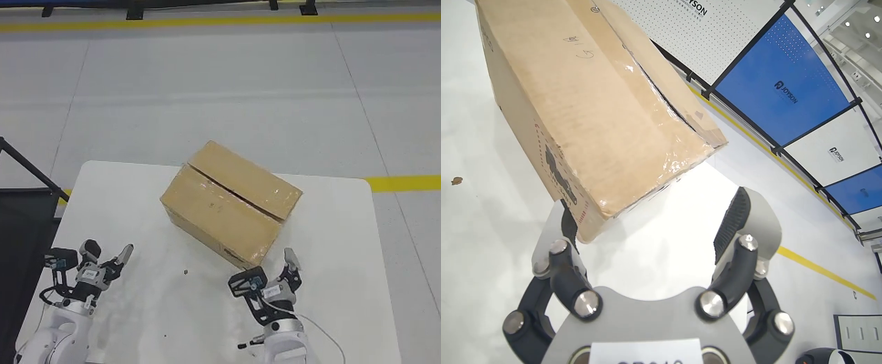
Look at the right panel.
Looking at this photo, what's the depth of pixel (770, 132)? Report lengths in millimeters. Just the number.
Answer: 2495
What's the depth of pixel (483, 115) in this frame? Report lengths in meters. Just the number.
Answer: 0.256
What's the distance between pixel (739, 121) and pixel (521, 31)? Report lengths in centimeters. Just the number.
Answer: 270.7
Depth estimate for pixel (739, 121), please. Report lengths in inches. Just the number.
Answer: 95.8
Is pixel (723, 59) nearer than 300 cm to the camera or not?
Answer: Yes.
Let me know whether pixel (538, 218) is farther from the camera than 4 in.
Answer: Yes.
